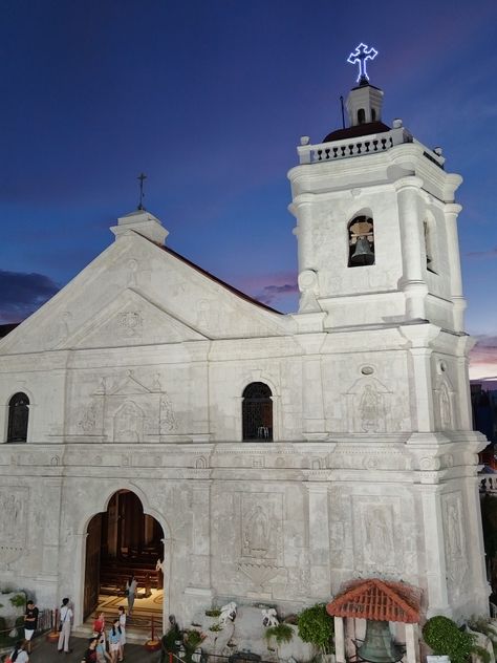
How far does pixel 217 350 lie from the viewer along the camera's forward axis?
65.6 ft

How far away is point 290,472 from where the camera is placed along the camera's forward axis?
60.4ft

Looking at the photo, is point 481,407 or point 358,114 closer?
point 358,114

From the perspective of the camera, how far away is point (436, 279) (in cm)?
1944

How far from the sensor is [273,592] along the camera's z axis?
1797cm

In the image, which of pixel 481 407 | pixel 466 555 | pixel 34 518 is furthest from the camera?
pixel 481 407

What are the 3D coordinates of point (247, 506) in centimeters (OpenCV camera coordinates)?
(-2, 580, 1880)

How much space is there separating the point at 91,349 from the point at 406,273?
39.4 ft

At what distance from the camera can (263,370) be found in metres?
19.4

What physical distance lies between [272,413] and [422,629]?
774 centimetres

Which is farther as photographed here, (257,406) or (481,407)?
(481,407)

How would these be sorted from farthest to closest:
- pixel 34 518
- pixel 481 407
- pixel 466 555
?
pixel 481 407 → pixel 34 518 → pixel 466 555

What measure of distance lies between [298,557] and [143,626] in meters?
6.44

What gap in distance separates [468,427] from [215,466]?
882 cm

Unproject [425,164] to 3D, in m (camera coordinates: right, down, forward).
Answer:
(6.00, -5.68, 19.23)

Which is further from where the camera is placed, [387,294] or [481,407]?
[481,407]

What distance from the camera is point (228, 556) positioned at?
61.4ft

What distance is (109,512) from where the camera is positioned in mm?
26594

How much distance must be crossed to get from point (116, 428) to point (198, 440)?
3.59m

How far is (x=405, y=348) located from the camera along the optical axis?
1773 centimetres

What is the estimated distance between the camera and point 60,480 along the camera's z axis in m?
21.3

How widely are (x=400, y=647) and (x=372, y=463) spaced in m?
5.10

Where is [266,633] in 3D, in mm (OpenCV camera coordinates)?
(539, 8851, 16625)
